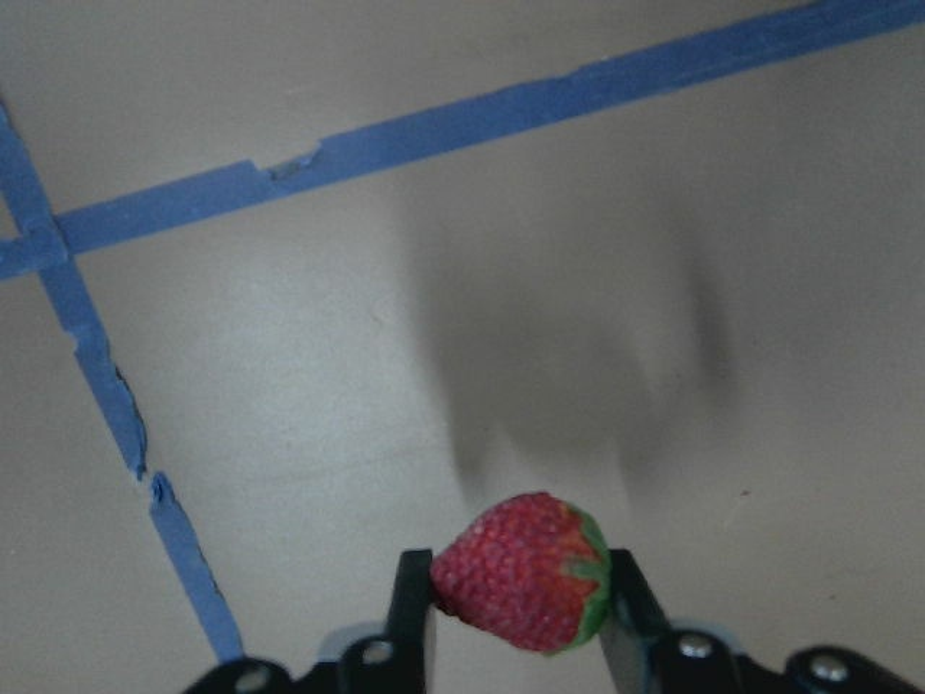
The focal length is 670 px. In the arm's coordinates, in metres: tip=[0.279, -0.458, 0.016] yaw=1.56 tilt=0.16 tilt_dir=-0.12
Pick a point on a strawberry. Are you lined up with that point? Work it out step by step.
Strawberry: pixel (525, 577)
Spot straight below the gripper: (515, 590)
Error right in the image ≈ 0.001 m
Error up in the image ≈ 0.020 m
Image right, in the arm's axes = (cos(yaw), sin(yaw)) = (cos(1.56), sin(1.56)) = (0.011, 1.000)
Image up, in the arm's axes = (-sin(yaw), cos(yaw)) = (-1.000, 0.011)
Move = error right * image right + error up * image up = 0.001 * (0.011, 1.000) + 0.020 * (-1.000, 0.011) = (-0.020, 0.001) m
Goal = tip + move = (0.279, -0.458) + (-0.020, 0.001) = (0.259, -0.457) m
Distance to move = sqrt((-0.020)^2 + 0.001^2) = 0.02002 m
Lined up (within 0.02 m)? 0.02002 >= 0.02, so no
